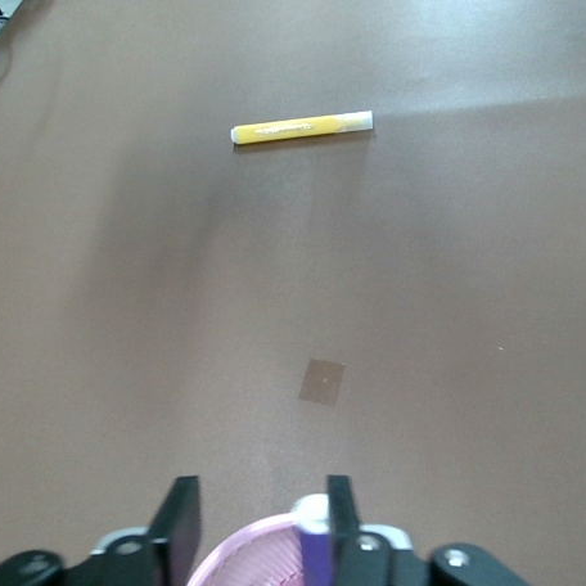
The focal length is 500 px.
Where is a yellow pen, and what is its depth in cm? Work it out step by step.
Location: (302, 127)
Opposite edges: (230, 136), (372, 120)
Span in pixels = √((372 − 230)² + (136 − 120)²) = 143 px
True span ≈ 13.4 cm
Distance = focal length × true span / span in pixels = 500 × 13.4 / 143 = 46.9 cm
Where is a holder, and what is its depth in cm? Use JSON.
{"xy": [252, 578], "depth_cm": 19.4}
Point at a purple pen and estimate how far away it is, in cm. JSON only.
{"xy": [315, 567], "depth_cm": 17.0}
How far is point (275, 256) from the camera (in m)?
0.389
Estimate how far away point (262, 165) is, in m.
0.456
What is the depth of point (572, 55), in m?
0.490
